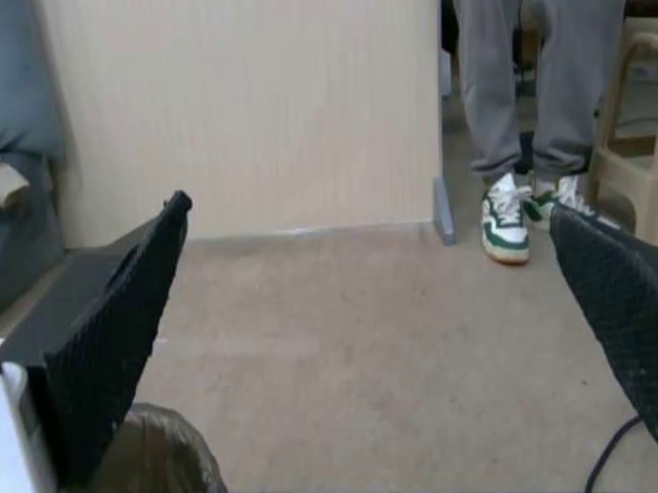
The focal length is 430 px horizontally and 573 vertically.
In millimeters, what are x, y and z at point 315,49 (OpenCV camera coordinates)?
(-36, -401, 1137)

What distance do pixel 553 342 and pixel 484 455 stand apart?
279 millimetres

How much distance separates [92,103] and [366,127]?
79.3 cm

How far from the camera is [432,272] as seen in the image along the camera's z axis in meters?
1.04

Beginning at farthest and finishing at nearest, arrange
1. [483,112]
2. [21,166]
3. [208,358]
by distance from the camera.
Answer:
[21,166] → [483,112] → [208,358]

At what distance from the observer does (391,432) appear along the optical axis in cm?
67.3

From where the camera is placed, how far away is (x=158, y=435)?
13.95 inches

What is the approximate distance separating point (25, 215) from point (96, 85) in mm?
326

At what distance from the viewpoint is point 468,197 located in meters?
1.38

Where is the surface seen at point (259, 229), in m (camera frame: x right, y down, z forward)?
(-0.211, -0.039, 1.305)

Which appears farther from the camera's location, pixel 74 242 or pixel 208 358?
pixel 74 242

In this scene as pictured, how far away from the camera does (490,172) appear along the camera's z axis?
109.9 centimetres

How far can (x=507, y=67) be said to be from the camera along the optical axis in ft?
3.23

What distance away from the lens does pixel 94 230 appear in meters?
1.35

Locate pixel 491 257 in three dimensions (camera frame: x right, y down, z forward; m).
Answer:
(0.410, 0.021, 1.063)

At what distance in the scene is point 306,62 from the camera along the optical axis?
3.766ft

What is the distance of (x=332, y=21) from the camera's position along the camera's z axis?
3.651 ft

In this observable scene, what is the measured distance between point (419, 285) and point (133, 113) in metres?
0.89

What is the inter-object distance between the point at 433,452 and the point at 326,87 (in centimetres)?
78.7

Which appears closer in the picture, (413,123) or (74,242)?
(413,123)

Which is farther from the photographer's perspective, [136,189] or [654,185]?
[136,189]

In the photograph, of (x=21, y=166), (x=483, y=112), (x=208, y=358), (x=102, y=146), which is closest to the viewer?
(x=208, y=358)

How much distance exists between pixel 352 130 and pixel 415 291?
1.347 ft
